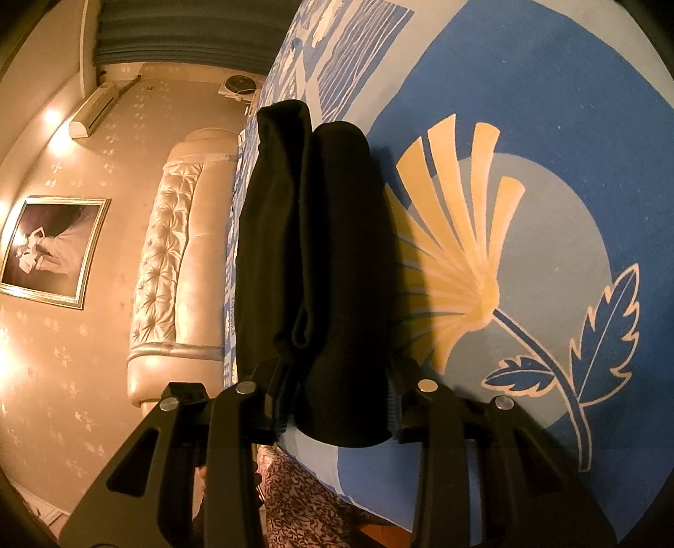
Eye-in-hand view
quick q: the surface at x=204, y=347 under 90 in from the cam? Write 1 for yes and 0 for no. 1
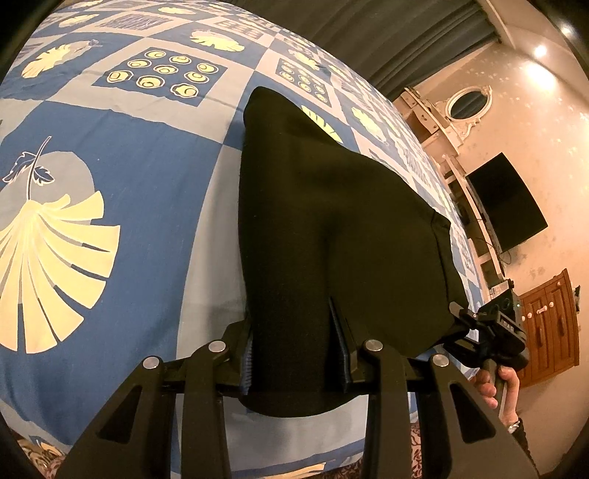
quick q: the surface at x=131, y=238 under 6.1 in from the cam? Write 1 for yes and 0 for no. 1
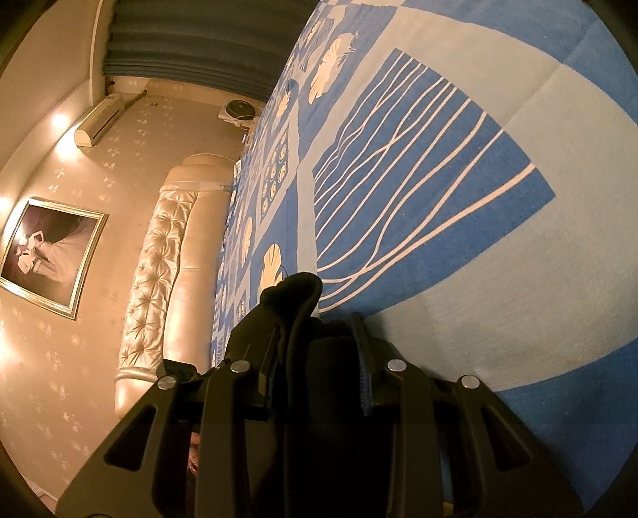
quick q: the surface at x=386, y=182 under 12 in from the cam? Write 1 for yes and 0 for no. 1
